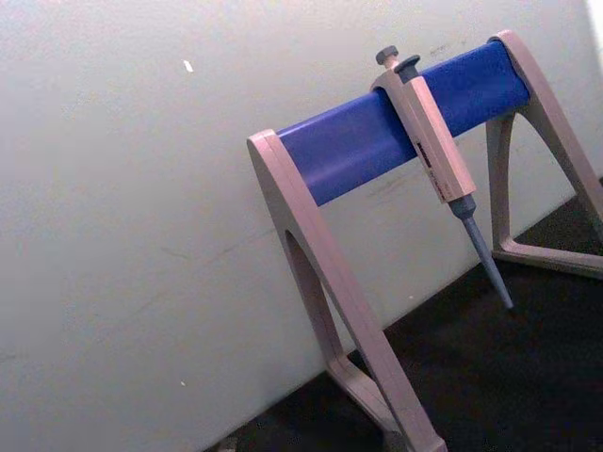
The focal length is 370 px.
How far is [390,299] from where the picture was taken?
45.3cm

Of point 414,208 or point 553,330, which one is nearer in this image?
point 553,330

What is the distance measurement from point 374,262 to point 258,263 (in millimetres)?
138

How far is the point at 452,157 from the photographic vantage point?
0.657 feet

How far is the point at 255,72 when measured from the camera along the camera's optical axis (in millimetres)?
360

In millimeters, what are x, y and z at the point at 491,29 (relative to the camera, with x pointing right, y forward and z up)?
(223, 435, 226)

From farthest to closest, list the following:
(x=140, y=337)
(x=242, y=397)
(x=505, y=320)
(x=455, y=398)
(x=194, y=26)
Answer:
(x=242, y=397)
(x=140, y=337)
(x=194, y=26)
(x=505, y=320)
(x=455, y=398)

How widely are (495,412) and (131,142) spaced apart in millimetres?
352

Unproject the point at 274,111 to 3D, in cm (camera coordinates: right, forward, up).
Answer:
(-2.9, 37.3, 10.9)

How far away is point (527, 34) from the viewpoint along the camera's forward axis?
452 mm

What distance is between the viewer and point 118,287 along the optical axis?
0.358m

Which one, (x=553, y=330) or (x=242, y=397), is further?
(x=242, y=397)

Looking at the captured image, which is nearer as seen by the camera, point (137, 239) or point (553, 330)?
point (553, 330)

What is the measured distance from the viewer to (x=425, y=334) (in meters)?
0.326

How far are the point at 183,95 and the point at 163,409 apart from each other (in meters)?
0.325

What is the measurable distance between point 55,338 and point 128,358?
0.069 metres

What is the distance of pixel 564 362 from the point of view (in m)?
0.242

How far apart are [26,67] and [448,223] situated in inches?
18.13

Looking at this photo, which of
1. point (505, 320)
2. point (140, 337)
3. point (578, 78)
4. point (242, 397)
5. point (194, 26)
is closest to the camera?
point (505, 320)

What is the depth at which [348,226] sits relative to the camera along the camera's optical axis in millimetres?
421

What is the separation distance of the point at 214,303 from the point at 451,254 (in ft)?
0.979

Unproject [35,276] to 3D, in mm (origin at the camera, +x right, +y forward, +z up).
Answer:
(-242, 332, -51)

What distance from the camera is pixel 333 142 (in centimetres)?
20.1
